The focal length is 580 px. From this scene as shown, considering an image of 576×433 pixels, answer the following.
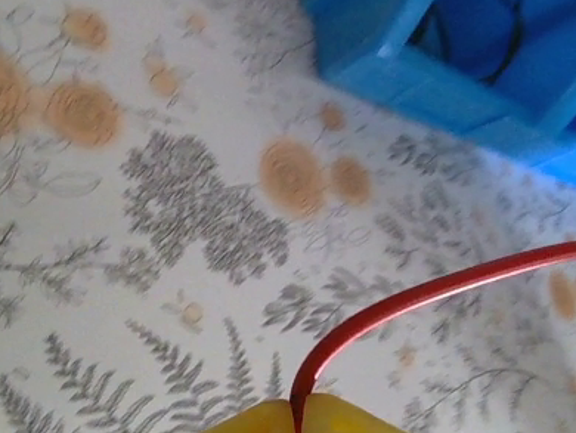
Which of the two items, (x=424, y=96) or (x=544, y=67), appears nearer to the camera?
(x=424, y=96)

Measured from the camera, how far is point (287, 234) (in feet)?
0.906

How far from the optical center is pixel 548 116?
0.348m

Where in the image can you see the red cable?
(476, 277)

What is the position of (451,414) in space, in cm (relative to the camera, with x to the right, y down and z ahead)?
(8.9, 10.8, 31.1)

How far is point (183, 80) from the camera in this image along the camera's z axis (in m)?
0.264

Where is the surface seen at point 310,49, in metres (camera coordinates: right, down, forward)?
(0.013, -0.095, 0.328)

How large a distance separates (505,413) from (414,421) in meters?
0.084

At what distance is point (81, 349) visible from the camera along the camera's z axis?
20.0 cm

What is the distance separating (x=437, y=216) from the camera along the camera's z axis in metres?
0.359

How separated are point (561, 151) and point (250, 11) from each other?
0.229m

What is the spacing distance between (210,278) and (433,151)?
19.9cm

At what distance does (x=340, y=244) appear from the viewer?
296mm

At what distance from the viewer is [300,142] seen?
300 millimetres

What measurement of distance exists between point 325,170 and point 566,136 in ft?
0.599

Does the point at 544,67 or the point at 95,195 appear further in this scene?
the point at 544,67

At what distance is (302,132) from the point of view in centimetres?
30.3

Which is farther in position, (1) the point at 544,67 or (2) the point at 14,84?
(1) the point at 544,67
